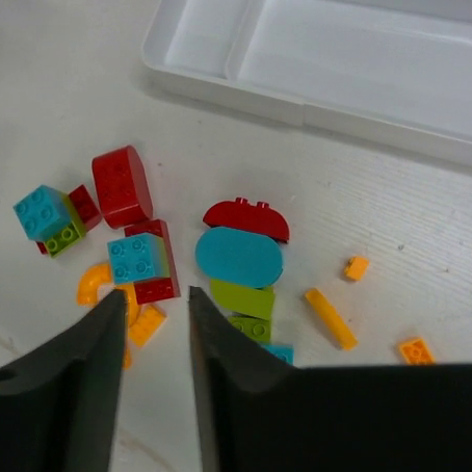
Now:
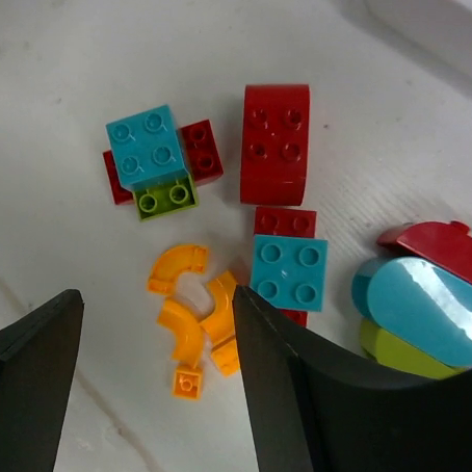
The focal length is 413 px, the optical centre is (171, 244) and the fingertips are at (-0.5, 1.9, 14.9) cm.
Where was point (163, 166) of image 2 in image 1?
[47, 219]
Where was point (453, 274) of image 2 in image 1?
[242, 230]
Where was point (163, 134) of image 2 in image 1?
[43, 201]
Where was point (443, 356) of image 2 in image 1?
[252, 283]
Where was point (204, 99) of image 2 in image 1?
[82, 172]
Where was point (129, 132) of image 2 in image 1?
[25, 206]
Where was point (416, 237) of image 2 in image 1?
[214, 214]
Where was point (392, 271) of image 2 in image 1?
[206, 240]
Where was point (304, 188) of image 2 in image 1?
[144, 207]
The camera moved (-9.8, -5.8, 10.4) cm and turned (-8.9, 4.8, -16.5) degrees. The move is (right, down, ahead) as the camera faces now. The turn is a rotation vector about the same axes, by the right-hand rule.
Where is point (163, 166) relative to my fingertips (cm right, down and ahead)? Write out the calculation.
In image 1: (47, 219)
Lens distortion: small
With the camera's turn undone = (47, 219) rotated by (8.9, -4.8, 16.5) degrees = (27, 111)
Parallax in x = 27 - 163 = -136 px
Pixels from centre = 27 - 171 = -144 px
Depth = (focal length * move right - pixels from centre * move ahead) / parallax = (413 * (-9.8) - (-144) * 10.4) / (-136) = (-4047.4 - (-1497.6)) / (-136) = -2549.8 / (-136) = 18.7 cm
Right of the camera = (x - centre x) * depth / focal length = (163 - 171) * 18.7 / 413 = -0.4 cm
Down from the camera = (y - centre y) * depth / focal length = (166 - 244) * 18.7 / 413 = -3.5 cm
From the fingertips = (right, down, depth) - fingertips = (-0.4, -3.5, 18.7) - (-0.5, 1.9, 14.9) = (0.1, -5.4, 3.8) cm
Is that point where the fingertips would close? no
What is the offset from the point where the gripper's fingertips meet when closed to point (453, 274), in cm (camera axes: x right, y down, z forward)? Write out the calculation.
In image 1: (242, 230)
Lens distortion: small
With the camera's turn undone = (242, 230) rotated by (8.9, -4.8, 16.5) degrees = (218, 182)
Parallax in x = 218 - 453 = -235 px
Pixels from centre = 218 - 171 = 47 px
Depth = (focal length * move right - pixels from centre * move ahead) / parallax = (413 * (-9.8) - 47 * 10.4) / (-235) = (-4047.4 - 488.8) / (-235) = -4536.2 / (-235) = 19.3 cm
Right of the camera ~ 13.4 cm
Down from the camera ~ 1.5 cm
From the fingertips = (right, down, depth) - fingertips = (13.4, 1.5, 19.3) - (-0.5, 1.9, 14.9) = (13.9, -0.4, 4.4) cm
Is that point where the fingertips would close? no
